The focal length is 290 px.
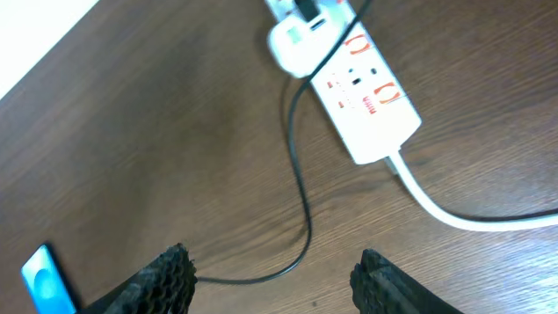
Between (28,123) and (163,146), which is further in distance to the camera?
(28,123)

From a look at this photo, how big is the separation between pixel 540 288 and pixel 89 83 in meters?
0.578

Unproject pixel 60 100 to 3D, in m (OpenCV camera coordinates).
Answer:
(-0.347, -0.089, 0.445)

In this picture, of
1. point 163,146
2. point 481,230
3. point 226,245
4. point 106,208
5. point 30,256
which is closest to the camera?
point 481,230

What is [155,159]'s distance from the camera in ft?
1.223

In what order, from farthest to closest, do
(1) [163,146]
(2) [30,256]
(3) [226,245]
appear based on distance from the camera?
(2) [30,256] > (1) [163,146] > (3) [226,245]

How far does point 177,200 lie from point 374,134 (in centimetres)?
24.9

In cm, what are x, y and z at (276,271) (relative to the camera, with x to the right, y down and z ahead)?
(-0.3, 12.4, 30.9)

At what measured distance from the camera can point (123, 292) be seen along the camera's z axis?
2.43 inches

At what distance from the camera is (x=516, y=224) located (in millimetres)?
240

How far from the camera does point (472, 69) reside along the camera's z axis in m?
0.256

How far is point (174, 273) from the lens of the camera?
0.081 meters

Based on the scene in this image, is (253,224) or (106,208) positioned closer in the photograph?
(253,224)

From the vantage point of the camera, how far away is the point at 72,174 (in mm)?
426

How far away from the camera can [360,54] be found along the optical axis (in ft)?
0.872

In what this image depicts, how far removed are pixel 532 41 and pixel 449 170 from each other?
0.415 ft

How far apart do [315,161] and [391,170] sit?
0.075 m

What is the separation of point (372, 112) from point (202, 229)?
0.234 metres

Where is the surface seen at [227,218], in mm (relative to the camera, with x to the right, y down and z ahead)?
(-61, 72, 332)

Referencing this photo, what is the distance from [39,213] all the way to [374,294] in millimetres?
551

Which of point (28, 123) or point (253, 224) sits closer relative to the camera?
point (253, 224)

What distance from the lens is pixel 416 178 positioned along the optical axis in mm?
267

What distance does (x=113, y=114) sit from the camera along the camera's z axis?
0.404m
